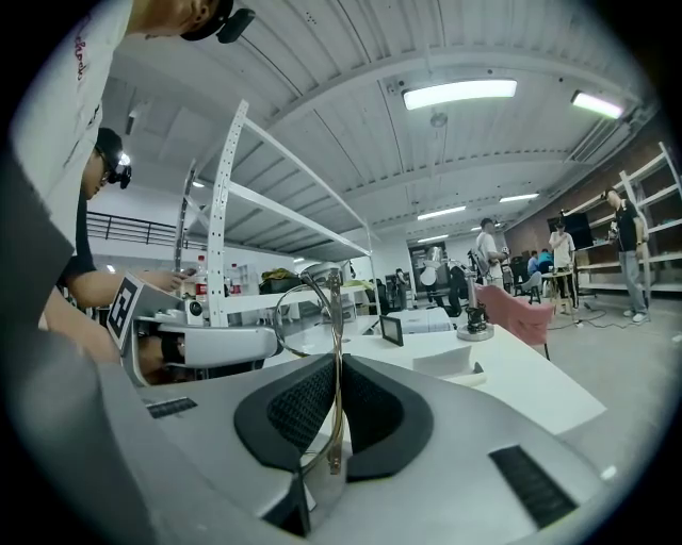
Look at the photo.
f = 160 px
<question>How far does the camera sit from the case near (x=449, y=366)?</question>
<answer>0.33 m</answer>
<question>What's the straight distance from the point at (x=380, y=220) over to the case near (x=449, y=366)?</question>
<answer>4.68 m</answer>
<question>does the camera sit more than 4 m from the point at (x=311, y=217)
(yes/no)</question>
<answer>No</answer>
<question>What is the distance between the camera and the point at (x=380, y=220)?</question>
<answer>4.58 m</answer>
